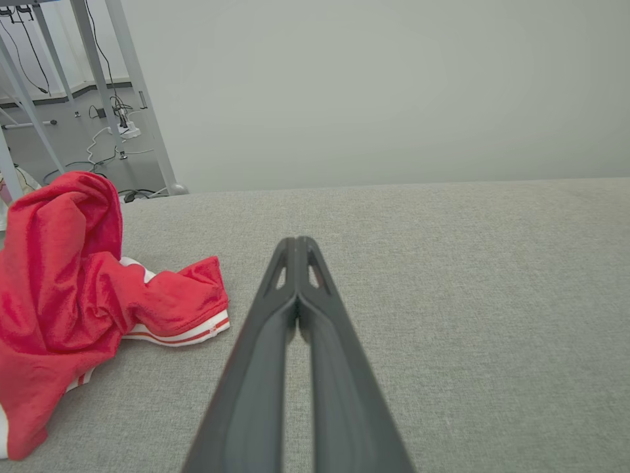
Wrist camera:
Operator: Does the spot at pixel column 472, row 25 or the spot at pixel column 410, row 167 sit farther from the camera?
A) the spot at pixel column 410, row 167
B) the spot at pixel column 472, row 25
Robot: A
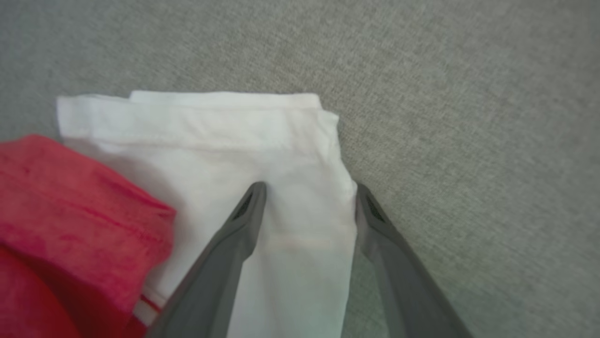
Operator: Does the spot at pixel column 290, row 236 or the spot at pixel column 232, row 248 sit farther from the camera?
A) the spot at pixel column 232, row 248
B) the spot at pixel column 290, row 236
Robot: B
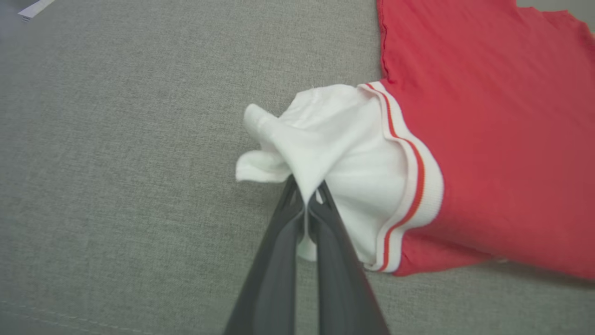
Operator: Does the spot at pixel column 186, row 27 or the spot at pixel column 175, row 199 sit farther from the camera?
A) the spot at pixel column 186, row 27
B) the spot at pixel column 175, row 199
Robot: A
